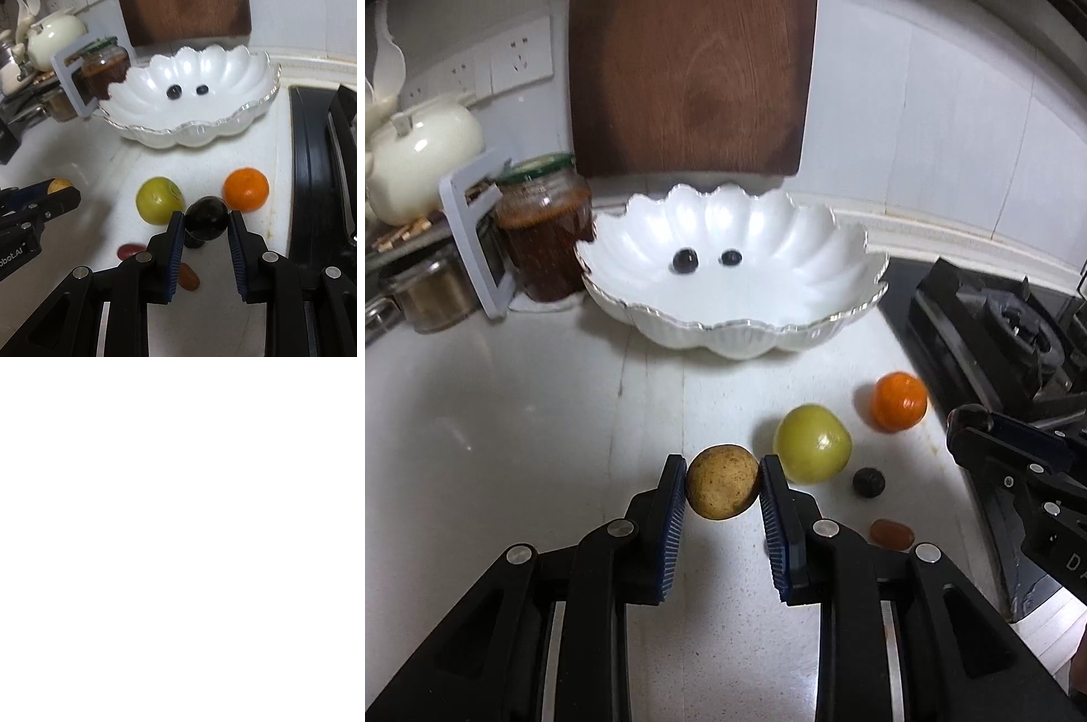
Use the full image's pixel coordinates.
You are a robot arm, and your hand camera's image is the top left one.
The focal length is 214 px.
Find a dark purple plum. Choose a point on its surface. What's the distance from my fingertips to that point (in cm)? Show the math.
Where the fingertips would meet: pixel (207, 217), depth ≈ 12.9 cm
Dark purple plum: pixel (206, 221), depth ≈ 11.6 cm
Ahead = object depth - fingertip depth = 11.6 - 12.9 = -1.3 cm
Right of the fingertips ≈ -0.1 cm
Down from the fingertips ≈ -0.2 cm
Total distance = √(ahead² + right² + down²) = √((-1.3)² + (-0.1)² + (-0.2)²) = 1.3 cm
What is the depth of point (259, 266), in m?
0.074
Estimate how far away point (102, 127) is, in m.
0.380
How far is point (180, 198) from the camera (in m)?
0.201
